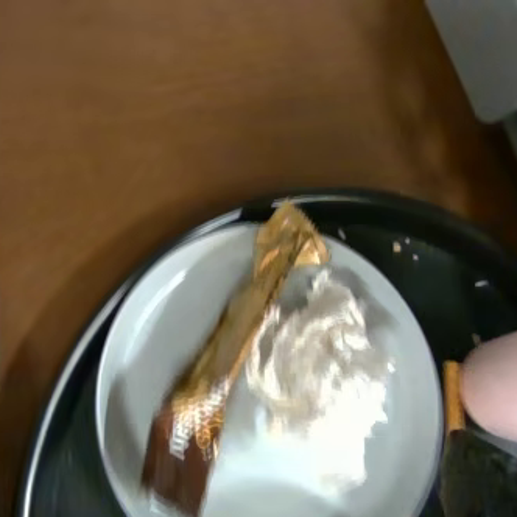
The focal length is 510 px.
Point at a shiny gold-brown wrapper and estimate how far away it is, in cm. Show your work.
Pixel: (181, 452)
Endpoints: (161, 498), (303, 216)
Apparent size = sqrt((303 - 161)**2 + (498 - 216)**2) = 316 px
Actual size ~ 15.9 cm
Depth = focal length * actual size / apparent size = 510 * 15.9 / 316 = 25.7 cm
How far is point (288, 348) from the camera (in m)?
0.25
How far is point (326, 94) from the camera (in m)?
0.34
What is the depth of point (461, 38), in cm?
35.8
